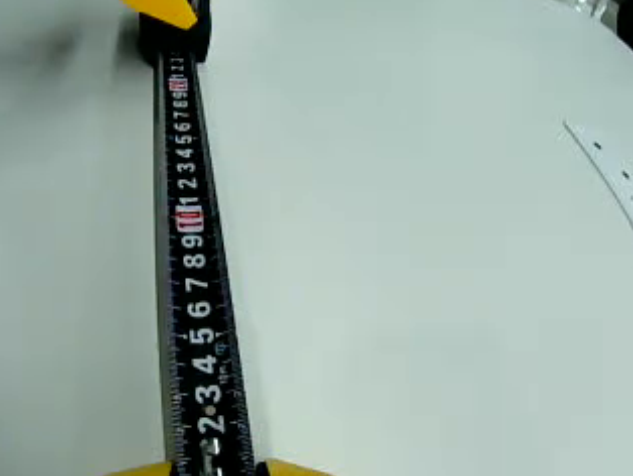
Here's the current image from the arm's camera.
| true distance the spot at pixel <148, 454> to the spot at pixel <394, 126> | 21 cm |
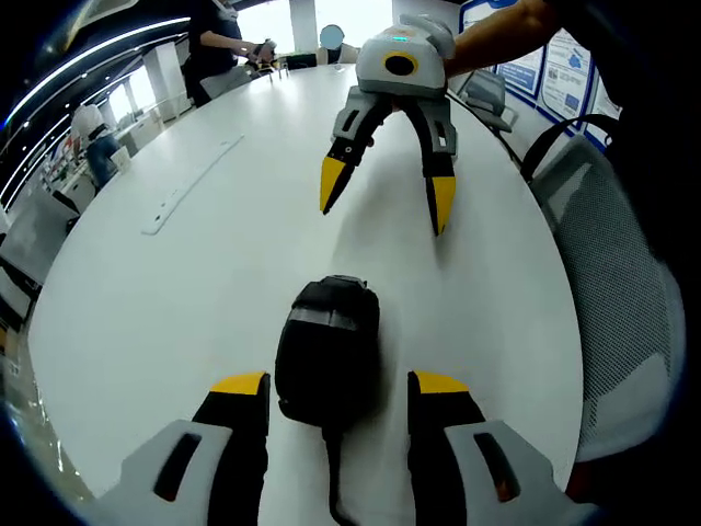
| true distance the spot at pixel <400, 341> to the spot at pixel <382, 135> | 38 cm |
